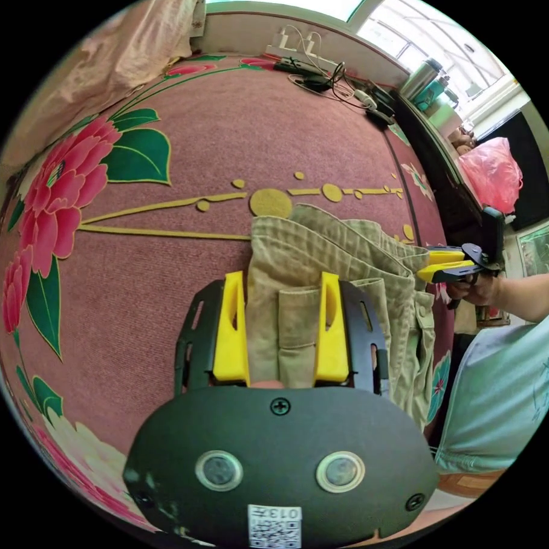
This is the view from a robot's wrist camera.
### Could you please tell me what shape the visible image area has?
The scene appears in a round, fisheye-style view with black corners.

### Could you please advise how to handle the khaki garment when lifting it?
Grip a thick folded part of the fabric firmly and lift it slowly so that it doesn't slip or snag.

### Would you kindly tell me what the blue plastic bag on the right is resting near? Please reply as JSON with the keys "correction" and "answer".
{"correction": "The plastic bag on the right is pink, not blue.", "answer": "It is near the window side of the room, close to some bottles."}

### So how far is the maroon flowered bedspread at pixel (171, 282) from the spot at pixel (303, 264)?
approx. 13.9 centimeters

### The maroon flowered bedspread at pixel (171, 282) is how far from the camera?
approx. 16.2 centimeters

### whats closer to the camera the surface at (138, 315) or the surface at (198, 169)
the surface at (138, 315)

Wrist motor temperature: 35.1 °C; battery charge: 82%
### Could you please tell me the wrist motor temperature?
It is 35.1 °C.

